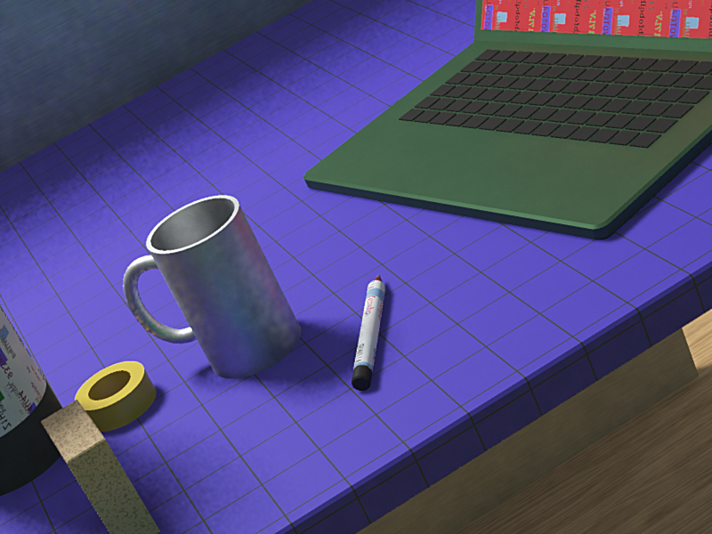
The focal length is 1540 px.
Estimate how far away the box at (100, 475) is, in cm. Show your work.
Physical span ≈ 2.5 cm
Edges: (82, 487), (119, 464)
Span in the image = √((119 - 82)² + (487 - 464)²) = 44 px
Depth = focal length · physical span / span in the image = 1540 · 2.5 / 44 = 87.5 cm
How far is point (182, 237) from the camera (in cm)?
103.9
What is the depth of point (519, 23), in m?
1.288
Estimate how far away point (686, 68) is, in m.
1.126
